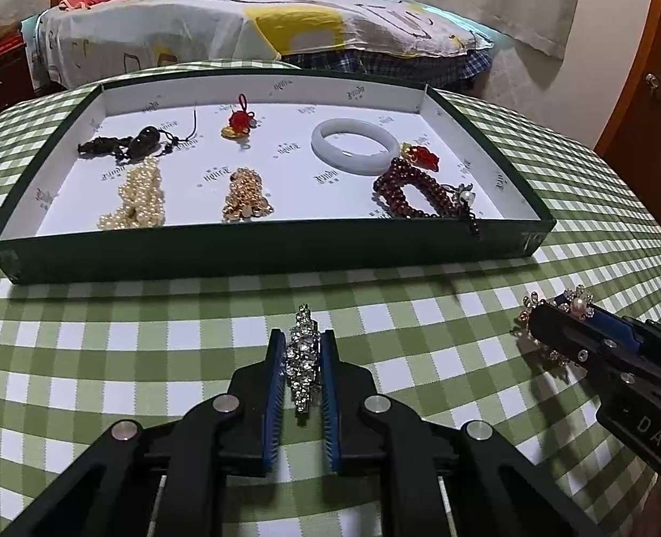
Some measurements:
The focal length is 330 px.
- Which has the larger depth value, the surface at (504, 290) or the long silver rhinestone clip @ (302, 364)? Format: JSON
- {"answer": "surface at (504, 290)"}
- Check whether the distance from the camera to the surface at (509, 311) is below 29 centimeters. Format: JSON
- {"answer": true}
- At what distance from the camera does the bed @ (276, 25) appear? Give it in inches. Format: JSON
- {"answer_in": 15.6}
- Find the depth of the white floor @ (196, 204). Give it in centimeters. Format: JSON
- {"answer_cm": 17.6}
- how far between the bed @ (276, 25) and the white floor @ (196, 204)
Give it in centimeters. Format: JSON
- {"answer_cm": 39.6}
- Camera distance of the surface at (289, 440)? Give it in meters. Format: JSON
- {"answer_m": 0.109}
